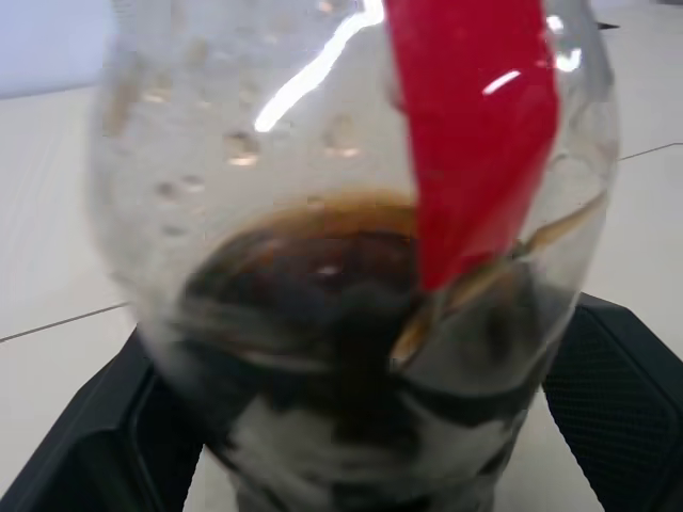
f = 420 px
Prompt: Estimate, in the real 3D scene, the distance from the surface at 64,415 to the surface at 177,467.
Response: Straight line: 2.0 cm.

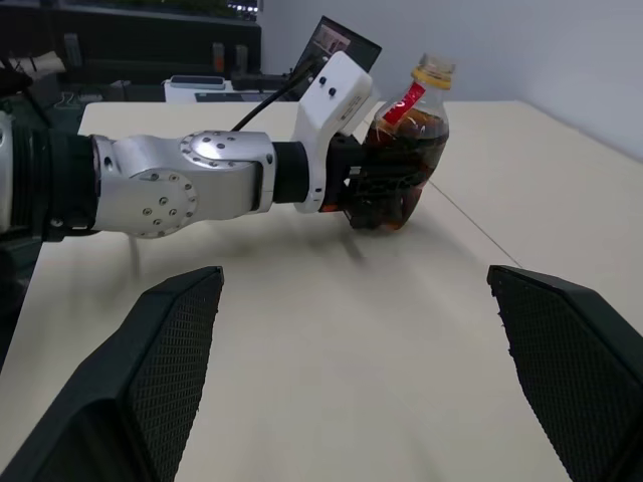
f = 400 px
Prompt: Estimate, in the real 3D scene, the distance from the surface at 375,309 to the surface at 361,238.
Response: Straight line: 8.3 cm.

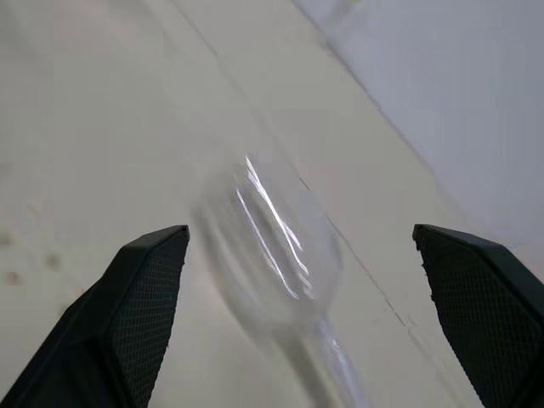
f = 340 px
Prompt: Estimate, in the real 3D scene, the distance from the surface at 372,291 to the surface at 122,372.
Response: Straight line: 28.4 cm.

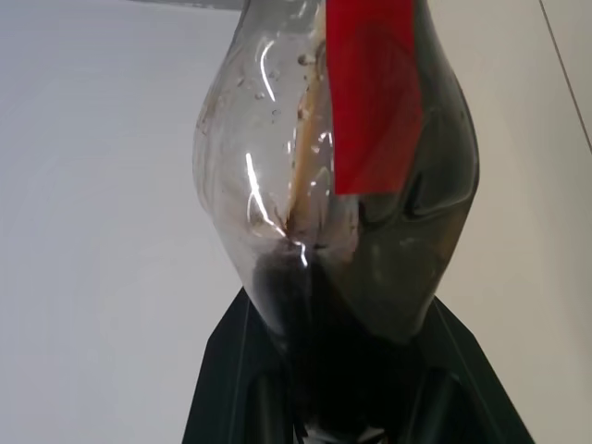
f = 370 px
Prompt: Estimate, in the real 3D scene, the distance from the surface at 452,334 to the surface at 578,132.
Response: Straight line: 24.2 cm.

